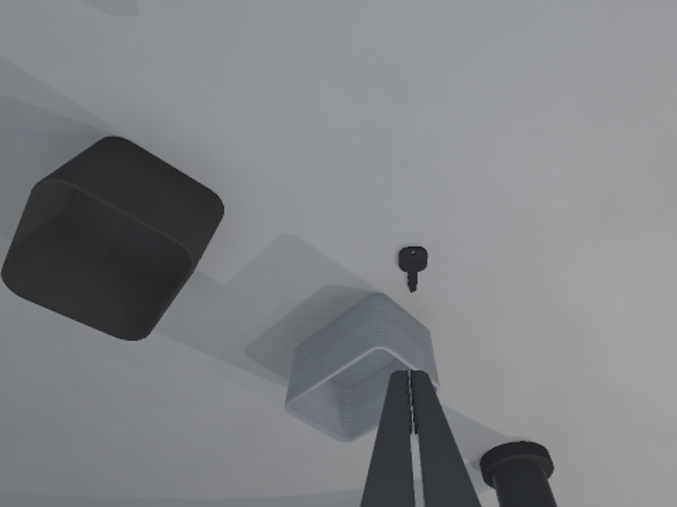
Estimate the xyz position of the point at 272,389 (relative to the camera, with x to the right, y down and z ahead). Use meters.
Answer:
(-0.068, 0.146, 0.455)

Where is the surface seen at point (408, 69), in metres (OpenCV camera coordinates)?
(0.045, -0.117, 0.261)

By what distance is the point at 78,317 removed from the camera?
1.009 feet

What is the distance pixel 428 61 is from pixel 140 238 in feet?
0.83

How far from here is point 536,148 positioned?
0.28m

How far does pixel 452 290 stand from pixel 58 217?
0.31 meters

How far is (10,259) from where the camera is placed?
279 mm

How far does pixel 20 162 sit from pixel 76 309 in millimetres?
111

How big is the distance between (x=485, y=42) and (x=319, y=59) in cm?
10.4

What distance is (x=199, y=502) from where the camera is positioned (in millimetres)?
609

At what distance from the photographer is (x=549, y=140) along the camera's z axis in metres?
0.28

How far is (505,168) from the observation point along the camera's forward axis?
295 mm

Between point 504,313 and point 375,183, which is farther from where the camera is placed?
point 504,313

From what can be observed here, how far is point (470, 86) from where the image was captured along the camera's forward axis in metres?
0.26

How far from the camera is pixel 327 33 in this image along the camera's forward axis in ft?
0.83
